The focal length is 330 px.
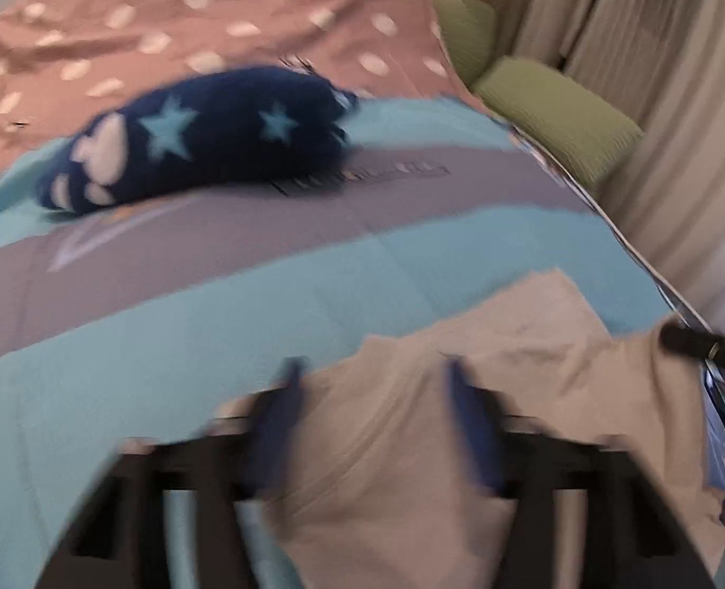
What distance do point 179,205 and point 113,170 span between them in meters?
0.09

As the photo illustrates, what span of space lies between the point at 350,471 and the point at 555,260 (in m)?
0.23

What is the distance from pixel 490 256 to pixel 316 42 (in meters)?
0.68

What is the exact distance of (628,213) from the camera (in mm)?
832

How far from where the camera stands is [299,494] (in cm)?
9.7

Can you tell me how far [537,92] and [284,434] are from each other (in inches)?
42.94

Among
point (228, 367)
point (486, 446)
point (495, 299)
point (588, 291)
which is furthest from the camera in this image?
point (588, 291)

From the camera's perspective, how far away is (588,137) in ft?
2.14

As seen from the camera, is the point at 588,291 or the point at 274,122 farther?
the point at 588,291

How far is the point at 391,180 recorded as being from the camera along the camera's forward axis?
10.46 inches

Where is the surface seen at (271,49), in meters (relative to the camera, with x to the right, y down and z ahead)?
(-0.196, -0.504, 0.520)

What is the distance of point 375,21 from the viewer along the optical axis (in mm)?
643

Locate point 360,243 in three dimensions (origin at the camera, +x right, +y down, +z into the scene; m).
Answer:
(-0.001, -0.032, 0.205)

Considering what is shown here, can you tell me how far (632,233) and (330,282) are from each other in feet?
3.90

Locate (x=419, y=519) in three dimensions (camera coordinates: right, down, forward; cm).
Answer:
(2.0, 8.4, 10.0)

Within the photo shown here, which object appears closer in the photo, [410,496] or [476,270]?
[410,496]

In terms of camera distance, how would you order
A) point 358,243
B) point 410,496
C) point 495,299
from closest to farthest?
point 410,496 → point 495,299 → point 358,243

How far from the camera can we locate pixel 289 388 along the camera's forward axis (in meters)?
0.10

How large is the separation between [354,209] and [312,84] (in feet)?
0.33

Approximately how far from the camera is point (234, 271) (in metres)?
0.17

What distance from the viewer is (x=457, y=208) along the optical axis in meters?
0.25

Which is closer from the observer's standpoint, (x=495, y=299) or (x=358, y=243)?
(x=495, y=299)

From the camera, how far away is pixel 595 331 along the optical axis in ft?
0.56
